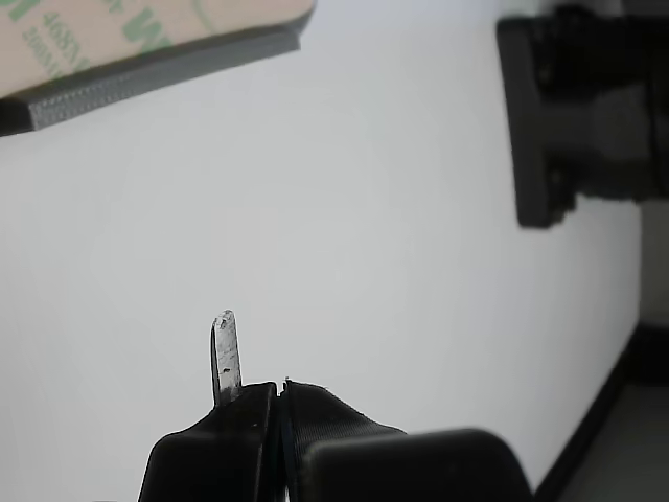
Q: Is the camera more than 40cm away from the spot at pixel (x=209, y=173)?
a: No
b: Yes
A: a
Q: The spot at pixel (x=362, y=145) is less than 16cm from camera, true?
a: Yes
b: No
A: b
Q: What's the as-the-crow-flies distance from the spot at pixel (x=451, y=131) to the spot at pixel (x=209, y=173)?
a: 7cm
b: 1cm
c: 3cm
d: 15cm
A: d
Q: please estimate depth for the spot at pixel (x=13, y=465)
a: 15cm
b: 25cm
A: a
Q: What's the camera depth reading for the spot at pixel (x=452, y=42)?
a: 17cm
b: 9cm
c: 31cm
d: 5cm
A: c
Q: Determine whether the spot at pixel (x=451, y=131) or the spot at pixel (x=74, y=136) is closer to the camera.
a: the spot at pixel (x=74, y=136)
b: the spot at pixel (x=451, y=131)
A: a
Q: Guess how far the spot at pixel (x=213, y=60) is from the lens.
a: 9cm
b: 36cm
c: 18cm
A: c
